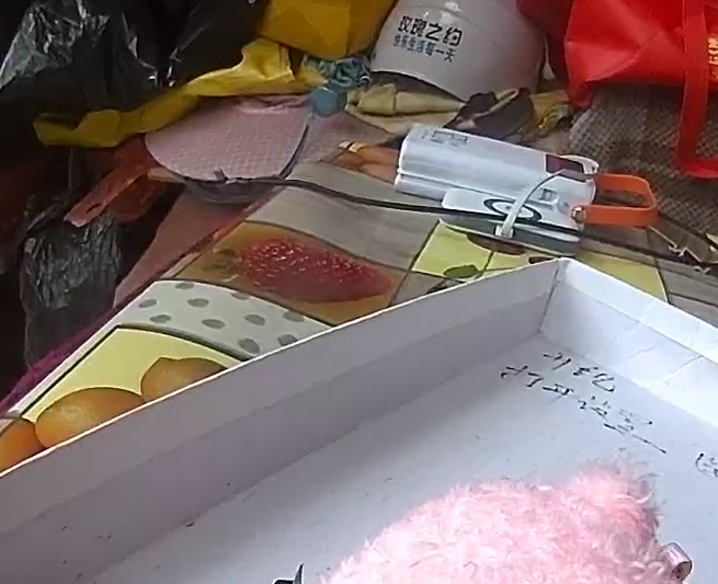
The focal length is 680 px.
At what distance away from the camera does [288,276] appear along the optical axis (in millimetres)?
334

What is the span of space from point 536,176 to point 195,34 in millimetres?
508

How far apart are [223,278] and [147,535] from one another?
164 millimetres

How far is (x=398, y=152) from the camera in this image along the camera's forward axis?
1.852 feet

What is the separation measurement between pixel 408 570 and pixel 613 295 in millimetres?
243

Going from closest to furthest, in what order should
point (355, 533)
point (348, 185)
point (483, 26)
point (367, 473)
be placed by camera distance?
point (355, 533)
point (367, 473)
point (348, 185)
point (483, 26)

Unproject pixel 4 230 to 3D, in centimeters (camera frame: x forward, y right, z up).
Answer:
(88.7, -51.5, 11.2)

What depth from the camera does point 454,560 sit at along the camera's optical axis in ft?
0.266

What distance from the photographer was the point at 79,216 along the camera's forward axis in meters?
0.800

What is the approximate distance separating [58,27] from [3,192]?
0.852 ft

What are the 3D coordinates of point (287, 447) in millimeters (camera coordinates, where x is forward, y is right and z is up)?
(204, -23, -47)

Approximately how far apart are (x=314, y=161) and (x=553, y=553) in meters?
0.461

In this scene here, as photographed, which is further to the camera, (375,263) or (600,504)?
(375,263)

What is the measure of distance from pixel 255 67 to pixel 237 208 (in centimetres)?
17.4

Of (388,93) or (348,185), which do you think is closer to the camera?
(348,185)

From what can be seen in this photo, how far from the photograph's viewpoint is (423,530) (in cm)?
8.7

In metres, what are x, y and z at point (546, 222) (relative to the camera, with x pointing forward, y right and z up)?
(0.456, 0.127, 0.050)

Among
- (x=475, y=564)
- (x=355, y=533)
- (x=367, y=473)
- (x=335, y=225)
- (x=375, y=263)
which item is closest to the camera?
(x=475, y=564)

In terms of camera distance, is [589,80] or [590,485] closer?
[590,485]

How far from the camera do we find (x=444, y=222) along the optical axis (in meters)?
0.444

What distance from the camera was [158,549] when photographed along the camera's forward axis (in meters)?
0.169

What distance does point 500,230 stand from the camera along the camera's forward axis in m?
0.431

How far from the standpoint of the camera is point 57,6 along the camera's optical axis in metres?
0.739
